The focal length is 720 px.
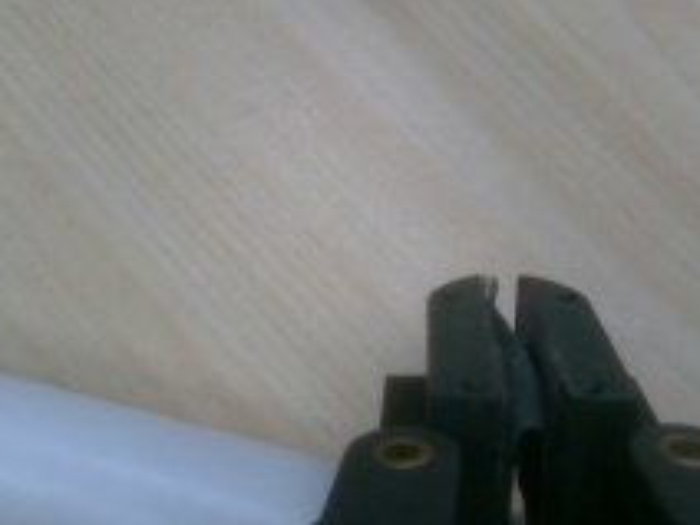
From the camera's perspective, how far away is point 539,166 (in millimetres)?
138

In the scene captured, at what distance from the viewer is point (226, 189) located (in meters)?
0.141

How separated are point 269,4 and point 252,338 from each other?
0.243 ft

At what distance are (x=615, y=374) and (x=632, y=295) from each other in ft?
0.185

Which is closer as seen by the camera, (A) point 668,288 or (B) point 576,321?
(B) point 576,321

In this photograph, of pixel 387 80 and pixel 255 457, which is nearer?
pixel 255 457

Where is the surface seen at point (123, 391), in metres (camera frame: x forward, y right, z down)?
(0.127, -0.038, 0.022)

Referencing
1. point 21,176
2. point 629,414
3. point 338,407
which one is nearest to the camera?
point 629,414

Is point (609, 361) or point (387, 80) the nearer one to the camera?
point (609, 361)

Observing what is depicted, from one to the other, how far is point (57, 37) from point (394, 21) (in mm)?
70

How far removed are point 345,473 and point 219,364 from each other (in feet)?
0.211

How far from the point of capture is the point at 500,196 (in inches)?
5.36

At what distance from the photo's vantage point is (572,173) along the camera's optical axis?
0.450 feet

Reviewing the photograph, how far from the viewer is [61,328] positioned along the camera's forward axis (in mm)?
133

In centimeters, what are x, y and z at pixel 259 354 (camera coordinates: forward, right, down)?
(12.8, -1.5, 1.6)

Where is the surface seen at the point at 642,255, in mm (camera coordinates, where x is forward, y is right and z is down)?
(129, 55, -1)

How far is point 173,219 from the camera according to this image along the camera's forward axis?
0.139 m

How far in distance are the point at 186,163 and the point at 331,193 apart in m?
0.029

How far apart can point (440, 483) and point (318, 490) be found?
26 mm

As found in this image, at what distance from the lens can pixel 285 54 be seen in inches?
6.00

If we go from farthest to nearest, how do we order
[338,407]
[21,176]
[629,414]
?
1. [21,176]
2. [338,407]
3. [629,414]

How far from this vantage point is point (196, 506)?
86 millimetres

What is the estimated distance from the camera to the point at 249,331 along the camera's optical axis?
130 millimetres
